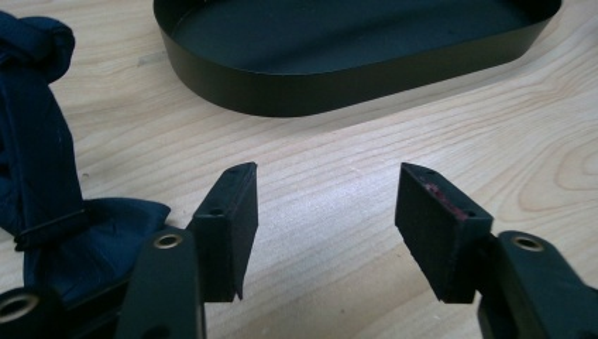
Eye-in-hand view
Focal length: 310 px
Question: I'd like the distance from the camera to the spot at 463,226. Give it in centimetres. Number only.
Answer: 6.7

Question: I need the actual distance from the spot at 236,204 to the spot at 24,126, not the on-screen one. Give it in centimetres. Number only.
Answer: 7.6

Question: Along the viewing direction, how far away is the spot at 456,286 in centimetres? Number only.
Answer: 7.2

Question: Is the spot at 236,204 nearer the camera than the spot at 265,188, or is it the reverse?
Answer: spot at 236,204

